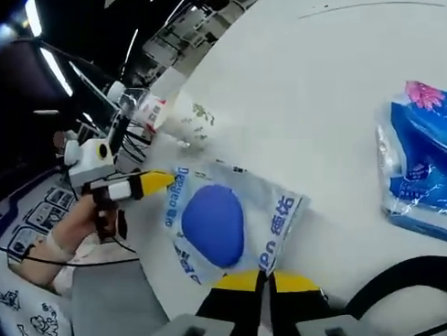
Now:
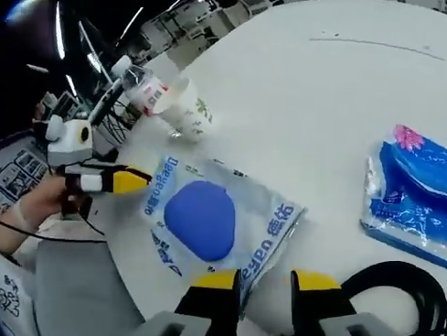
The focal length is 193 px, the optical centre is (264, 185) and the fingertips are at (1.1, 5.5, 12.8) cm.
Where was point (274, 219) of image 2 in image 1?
[276, 215]
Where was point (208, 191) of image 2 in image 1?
[217, 194]
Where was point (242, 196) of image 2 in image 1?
[245, 193]
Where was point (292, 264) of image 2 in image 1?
[298, 265]
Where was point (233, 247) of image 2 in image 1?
[243, 252]
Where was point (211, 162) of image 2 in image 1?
[215, 163]
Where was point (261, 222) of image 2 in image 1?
[265, 220]
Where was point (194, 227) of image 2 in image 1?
[204, 235]
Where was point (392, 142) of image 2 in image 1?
[406, 103]
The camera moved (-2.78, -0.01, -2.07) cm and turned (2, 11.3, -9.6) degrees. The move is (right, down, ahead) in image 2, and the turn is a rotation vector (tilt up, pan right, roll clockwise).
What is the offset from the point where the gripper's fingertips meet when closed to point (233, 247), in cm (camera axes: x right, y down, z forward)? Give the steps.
In image 1: (243, 252)
Lens distortion: small
With the camera's turn undone = (243, 252) rotated by (-2, -11.3, 9.6) degrees = (190, 255)
Disparity in x = 190 − 233 = -43 px
Pixels from centre = 190 − 264 = -74 px
Depth = (focal length × move right − pixels from centre × move ahead) / disparity = (193 × (-2.78) − (-74) × (-2.07)) / (-43) = (-536.54 − 153.18) / (-43) = -689.72 / (-43) = 16.0 cm
Right of the camera ≈ -2.7 cm
Down from the camera ≈ 5.4 cm
From the fingertips = (right, down, depth) − fingertips = (-2.7, 5.4, 16.0) − (1.1, 5.5, 12.8) = (-3.8, -0.1, 3.2) cm
If I closed now, would that point be between the fingertips? no
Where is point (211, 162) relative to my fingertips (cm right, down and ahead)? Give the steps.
In image 1: (215, 163)
Lens distortion: small
With the camera's turn undone = (215, 163) rotated by (-2, -11.3, 9.6) degrees = (177, 157)
Disparity in x = 177 − 211 = -34 px
Pixels from centre = 177 − 264 = -87 px
Depth = (focal length × move right − pixels from centre × move ahead) / disparity = (193 × (-2.78) − (-87) × (-2.07)) / (-34) = (-536.54 − 180.09) / (-34) = -716.63 / (-34) = 21.1 cm
Right of the camera = (x − centre x) × depth / focal length = (211 − 264) × 21.1 / 193 = -5.8 cm
Down from the camera = (y − centre y) × depth / focal length = (162 − 185) × 21.1 / 193 = -2.5 cm
From the fingertips = (right, down, depth) − fingertips = (-5.8, -2.5, 21.1) − (1.1, 5.5, 12.8) = (-6.9, -8.0, 8.3) cm
If I closed now, would that point be between the fingertips? no
